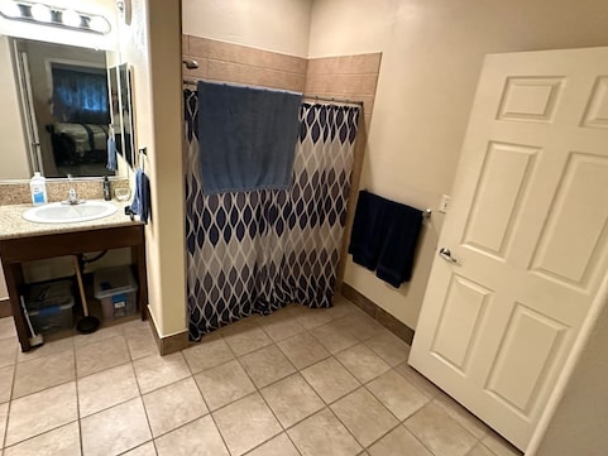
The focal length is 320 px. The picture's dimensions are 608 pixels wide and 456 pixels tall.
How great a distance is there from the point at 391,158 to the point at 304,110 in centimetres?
71

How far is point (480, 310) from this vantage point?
1.79 meters

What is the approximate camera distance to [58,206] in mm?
2086

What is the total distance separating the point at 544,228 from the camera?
1518 millimetres

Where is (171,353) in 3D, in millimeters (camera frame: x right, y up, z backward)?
(-852, -793, -2076)

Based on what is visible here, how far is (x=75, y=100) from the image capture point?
79.5 inches

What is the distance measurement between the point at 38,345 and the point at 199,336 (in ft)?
3.20

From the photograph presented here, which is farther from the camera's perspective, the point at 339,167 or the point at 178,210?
the point at 339,167

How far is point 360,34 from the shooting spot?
2.33 metres

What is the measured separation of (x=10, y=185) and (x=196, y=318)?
1459 mm

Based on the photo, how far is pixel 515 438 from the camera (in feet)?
5.68

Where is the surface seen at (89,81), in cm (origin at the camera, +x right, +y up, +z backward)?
(-141, 96, -203)

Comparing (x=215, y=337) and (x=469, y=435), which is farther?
(x=215, y=337)

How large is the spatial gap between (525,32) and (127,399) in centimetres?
279

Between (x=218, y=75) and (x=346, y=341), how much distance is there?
2.20 meters

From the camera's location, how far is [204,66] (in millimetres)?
2310

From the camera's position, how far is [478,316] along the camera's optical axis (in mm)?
1806

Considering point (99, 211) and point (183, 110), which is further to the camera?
point (99, 211)

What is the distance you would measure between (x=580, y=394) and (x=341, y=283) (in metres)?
2.29

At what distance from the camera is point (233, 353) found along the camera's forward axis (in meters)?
2.14

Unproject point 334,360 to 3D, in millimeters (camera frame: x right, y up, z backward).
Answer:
(195, -868, -2185)
